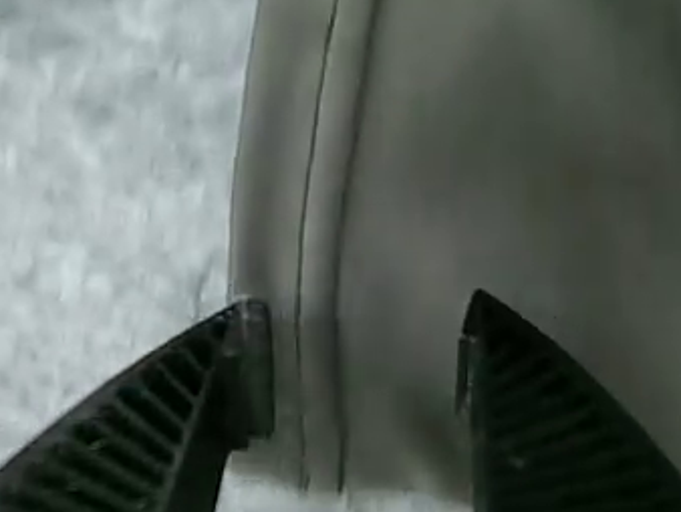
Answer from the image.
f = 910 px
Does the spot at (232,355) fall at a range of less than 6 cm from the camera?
No
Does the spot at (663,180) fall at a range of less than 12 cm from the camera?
No
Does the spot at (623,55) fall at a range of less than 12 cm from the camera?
No
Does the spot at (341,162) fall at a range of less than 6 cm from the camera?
No
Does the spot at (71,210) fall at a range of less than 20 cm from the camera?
Yes
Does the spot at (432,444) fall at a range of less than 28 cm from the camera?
Yes
